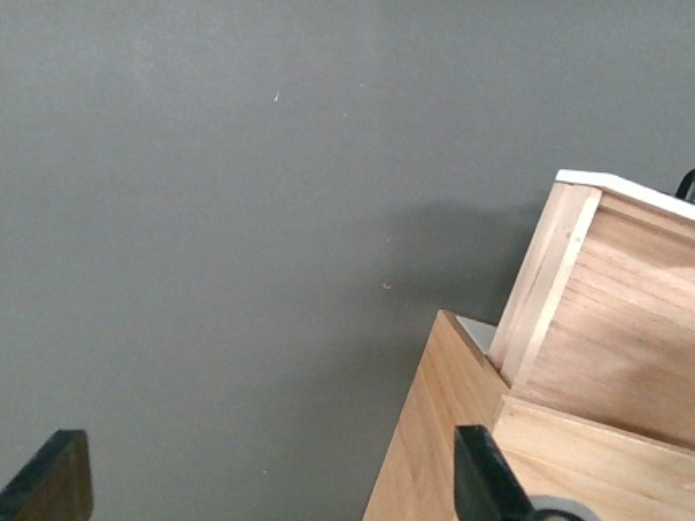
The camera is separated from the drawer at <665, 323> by 47 centimetres.
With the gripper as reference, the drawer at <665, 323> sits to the right.
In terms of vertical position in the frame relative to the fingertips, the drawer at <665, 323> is further up.
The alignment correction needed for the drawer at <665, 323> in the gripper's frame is 28 centimetres to the right and 3 centimetres down.
